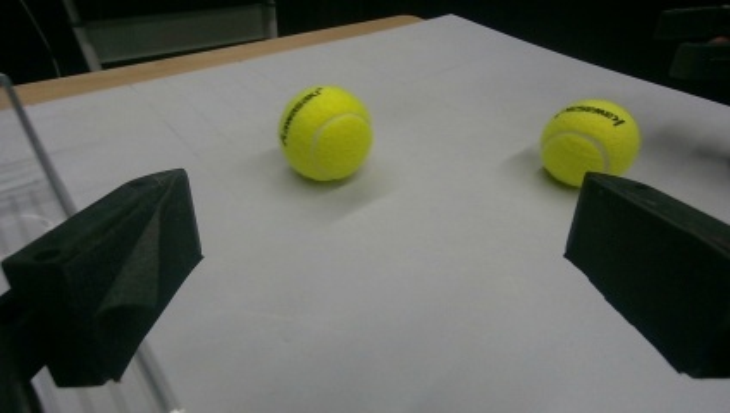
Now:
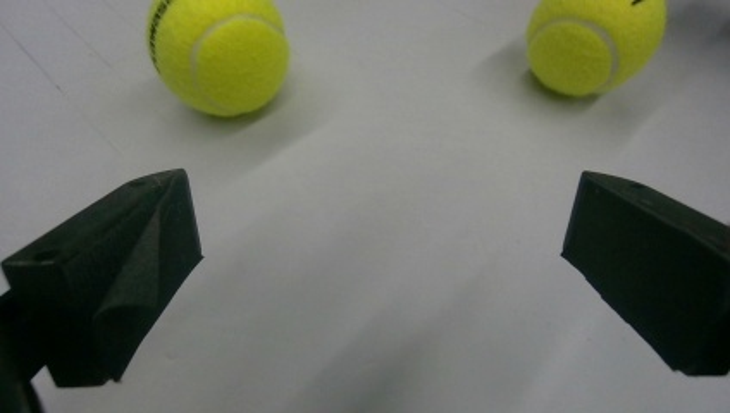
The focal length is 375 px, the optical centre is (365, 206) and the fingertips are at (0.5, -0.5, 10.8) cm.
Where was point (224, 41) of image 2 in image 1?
[338, 128]
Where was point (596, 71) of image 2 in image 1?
[593, 168]
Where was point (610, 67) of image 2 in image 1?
[603, 166]
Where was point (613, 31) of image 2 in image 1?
[603, 142]
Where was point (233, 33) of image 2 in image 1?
[344, 123]
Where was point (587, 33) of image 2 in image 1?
[585, 142]
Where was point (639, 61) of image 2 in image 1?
[624, 163]
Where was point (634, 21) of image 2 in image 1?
[617, 136]
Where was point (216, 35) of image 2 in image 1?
[333, 124]
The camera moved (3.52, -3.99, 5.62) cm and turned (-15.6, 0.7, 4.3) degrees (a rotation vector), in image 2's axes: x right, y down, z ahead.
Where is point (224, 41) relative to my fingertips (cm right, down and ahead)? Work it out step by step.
In image 1: (338, 128)
Lens distortion: small
Corrected for the turn = (338, 128) rotated by (15.6, -0.7, -4.3) degrees = (320, 15)
Disparity in x = 320 - 224 = 96 px
Pixels from centre = 320 - 365 = -45 px
Depth = (focal length · move right - pixels from centre · move ahead) / disparity = (375 · 3.52 - (-45) · 5.62) / 96 = (1320 - (-252.9)) / 96 = 1572.9 / 96 = 16.4 cm
Right of the camera = (x - centre x) · depth / focal length = (224 - 365) · 16.4 / 375 = -6.2 cm
Down from the camera = (y - centre y) · depth / focal length = (41 - 206) · 16.4 / 375 = -7.2 cm
From the fingertips = (right, down, depth) - fingertips = (-6.2, -7.2, 16.4) - (0.5, -0.5, 10.8) = (-6.7, -6.7, 5.6) cm
Between the fingers? no
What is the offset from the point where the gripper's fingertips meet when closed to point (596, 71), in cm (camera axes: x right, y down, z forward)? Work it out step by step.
In image 1: (593, 168)
Lens distortion: small
Corrected for the turn = (593, 168) rotated by (15.6, -0.7, -4.3) degrees = (596, 41)
Disparity in y = 41 - 71 = -30 px
Pixels from centre = 41 - 206 = -165 px
Depth = (focal length · move down - pixels from centre · move ahead) / disparity = (375 · (-3.99) - (-165) · 5.62) / (-30) = (-1496.25 - (-927.3)) / (-30) = -568.95 / (-30) = 19.0 cm
Right of the camera ≈ 11.8 cm
Down from the camera ≈ -7.0 cm
From the fingertips = (right, down, depth) - fingertips = (11.8, -7.0, 19.0) - (0.5, -0.5, 10.8) = (11.3, -6.5, 8.2) cm
Between the fingers? no
